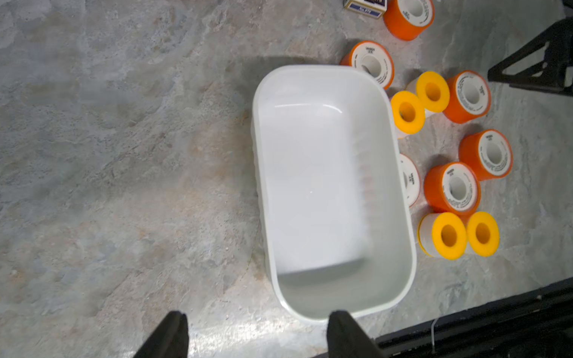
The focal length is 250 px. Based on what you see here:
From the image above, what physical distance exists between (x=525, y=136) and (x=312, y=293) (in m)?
0.437

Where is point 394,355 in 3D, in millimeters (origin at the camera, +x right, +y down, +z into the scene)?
(137, 214, 348)

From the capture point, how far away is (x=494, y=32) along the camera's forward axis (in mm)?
480

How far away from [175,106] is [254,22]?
15.2 centimetres

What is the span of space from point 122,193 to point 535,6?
758mm

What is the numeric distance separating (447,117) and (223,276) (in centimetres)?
39.5

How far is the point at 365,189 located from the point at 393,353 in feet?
0.663

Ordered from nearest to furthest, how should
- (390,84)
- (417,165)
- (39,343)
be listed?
(39,343), (390,84), (417,165)

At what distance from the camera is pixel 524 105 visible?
47.3 centimetres

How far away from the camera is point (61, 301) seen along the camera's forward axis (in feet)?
0.738

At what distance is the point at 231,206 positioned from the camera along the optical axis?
0.291m

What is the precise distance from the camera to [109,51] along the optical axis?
0.877 feet

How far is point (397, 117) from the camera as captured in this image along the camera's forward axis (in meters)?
0.360

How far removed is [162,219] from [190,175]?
0.054 m

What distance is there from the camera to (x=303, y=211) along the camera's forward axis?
1.040 ft

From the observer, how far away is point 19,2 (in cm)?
24.2

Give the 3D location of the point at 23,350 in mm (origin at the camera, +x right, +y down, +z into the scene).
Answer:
(-246, 150, 210)

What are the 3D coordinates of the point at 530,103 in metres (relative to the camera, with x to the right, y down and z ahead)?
(0.408, -0.121, 0.478)

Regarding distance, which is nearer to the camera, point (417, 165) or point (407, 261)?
point (407, 261)

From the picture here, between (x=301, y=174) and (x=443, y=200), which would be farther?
(x=443, y=200)

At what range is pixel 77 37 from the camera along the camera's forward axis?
258 mm

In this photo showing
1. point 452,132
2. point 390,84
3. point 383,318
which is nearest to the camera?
point 383,318

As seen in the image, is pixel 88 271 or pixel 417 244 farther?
pixel 417 244
